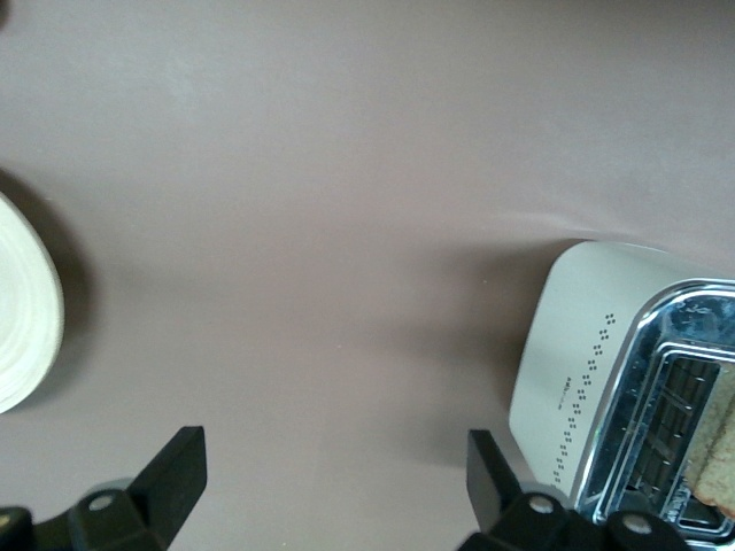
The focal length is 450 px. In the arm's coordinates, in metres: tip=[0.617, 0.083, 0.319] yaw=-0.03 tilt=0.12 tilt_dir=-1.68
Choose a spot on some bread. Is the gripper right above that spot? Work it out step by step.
Bread: at (710, 470)
Where the gripper would land: (359, 264)
Offset right in the image ≈ 0.262 m
Offset up in the image ≈ -0.123 m
Image right, in the arm's axes = (cos(yaw), sin(yaw)) = (cos(-0.03), sin(-0.03)) = (1.000, -0.030)
Image up, in the arm's axes = (-sin(yaw), cos(yaw)) = (0.030, 1.000)
Move = offset right * image right + offset up * image up = 0.262 * (1.000, -0.030) + (-0.123) * (0.030, 1.000) = (0.258, -0.131) m
Goal = tip + move = (0.617, 0.083) + (0.258, -0.131) = (0.875, -0.048) m
Length of the move = sqrt(0.258^2 + (-0.131)^2) = 0.289 m
Lined up (within 0.02 m)? 0.289 >= 0.02, so no
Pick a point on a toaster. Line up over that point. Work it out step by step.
Toaster: at (628, 349)
Where the gripper would land: (359, 264)
Offset right in the image ≈ 0.195 m
Offset up in the image ≈ -0.029 m
Image right, in the arm's axes = (cos(yaw), sin(yaw)) = (cos(-0.03), sin(-0.03)) = (1.000, -0.030)
Image up, in the arm's axes = (-sin(yaw), cos(yaw)) = (0.030, 1.000)
Move = offset right * image right + offset up * image up = 0.195 * (1.000, -0.030) + (-0.029) * (0.030, 1.000) = (0.194, -0.035) m
Goal = tip + move = (0.617, 0.083) + (0.194, -0.035) = (0.811, 0.048) m
Length of the move = sqrt(0.194^2 + (-0.035)^2) = 0.197 m
Lined up to begin with (within 0.02 m)? 0.197 >= 0.02, so no
